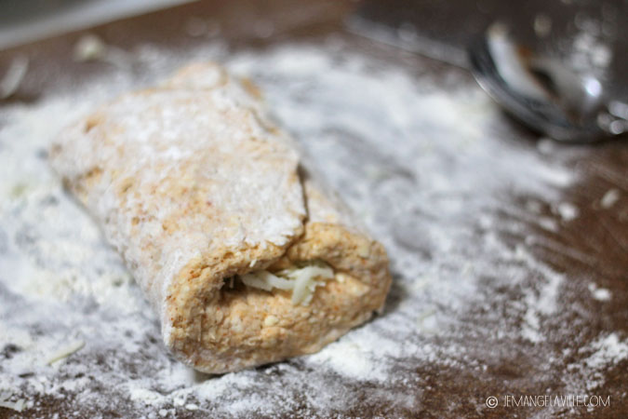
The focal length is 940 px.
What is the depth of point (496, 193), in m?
0.53
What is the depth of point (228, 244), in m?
0.40
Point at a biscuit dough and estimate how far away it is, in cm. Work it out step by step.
Position in the image: (220, 220)
Edges: (106, 105), (335, 337)
Size in pixels = sqrt((335 - 106)**2 + (337 - 105)**2) = 326 px
Actual size ~ 14.5 cm
Distance = focal length * actual size / size in pixels = 940 * 14.5 / 326 = 41.8 cm
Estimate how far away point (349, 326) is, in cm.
43.5
